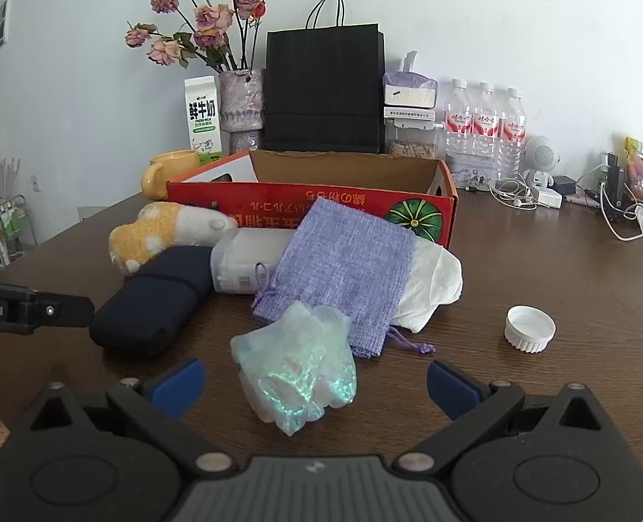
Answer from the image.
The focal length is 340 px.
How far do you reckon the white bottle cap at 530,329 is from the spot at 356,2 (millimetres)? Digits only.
774
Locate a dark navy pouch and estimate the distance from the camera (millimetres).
150,298, 236mm
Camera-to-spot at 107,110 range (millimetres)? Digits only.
941
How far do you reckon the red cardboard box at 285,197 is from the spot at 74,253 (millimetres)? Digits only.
305
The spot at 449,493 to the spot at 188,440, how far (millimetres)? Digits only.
50
